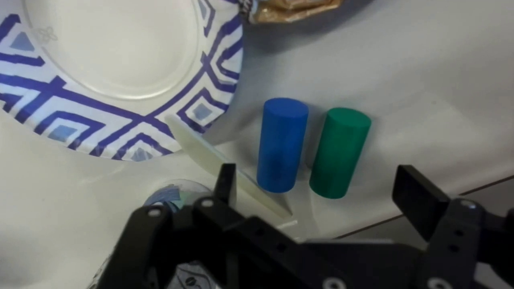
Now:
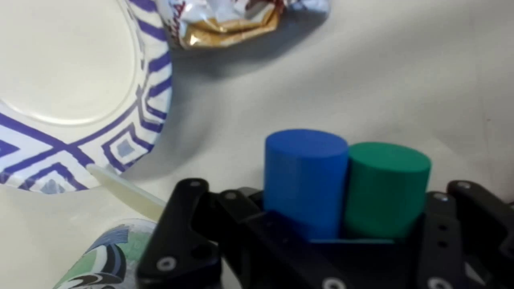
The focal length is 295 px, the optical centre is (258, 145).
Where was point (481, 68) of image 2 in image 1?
out of view
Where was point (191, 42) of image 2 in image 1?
[260, 18]
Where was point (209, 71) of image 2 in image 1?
[262, 43]
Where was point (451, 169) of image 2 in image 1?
[477, 139]
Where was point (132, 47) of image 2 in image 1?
[193, 16]
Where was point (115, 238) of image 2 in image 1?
[169, 196]
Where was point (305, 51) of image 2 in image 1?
[355, 25]
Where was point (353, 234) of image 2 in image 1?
on the gripper
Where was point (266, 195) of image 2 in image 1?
on the gripper
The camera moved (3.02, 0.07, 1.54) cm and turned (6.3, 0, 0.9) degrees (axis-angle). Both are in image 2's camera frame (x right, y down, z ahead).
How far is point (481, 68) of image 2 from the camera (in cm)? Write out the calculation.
Match in image 1: out of view, so can't triangulate
Estimated depth ~ 17.3 cm
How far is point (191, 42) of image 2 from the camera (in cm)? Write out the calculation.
Match in image 1: (260, 18)
Lens distortion: small
With the camera's turn undone = (260, 18) rotated by (-6.3, 0, -0.9) degrees = (258, 55)
Disparity in x = 258 - 191 = 67 px
Pixels from centre = 258 - 258 = 0 px
Depth = (focal length * move right - pixels from centre * move ahead) / disparity = (295 * 3.02 - 0 * 1.54) / 67 = (890.9 - 0) / 67 = 890.9 / 67 = 13.3 cm
